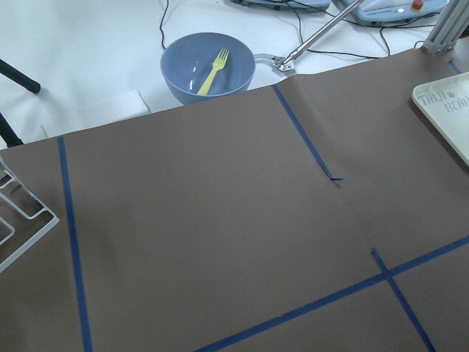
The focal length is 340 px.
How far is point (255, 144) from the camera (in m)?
0.59
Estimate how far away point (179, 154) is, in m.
0.57
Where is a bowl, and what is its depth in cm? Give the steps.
Position in the image: (187, 59)
Endpoints: (163, 75), (252, 54)
Apparent span = √((252 − 163)² + (75 − 54)²) = 91 px
Actual span ≈ 19.4 cm
Depth = focal length × actual span ÷ apparent span = 340 × 19.4 ÷ 91 = 72.5 cm
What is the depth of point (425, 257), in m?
0.50
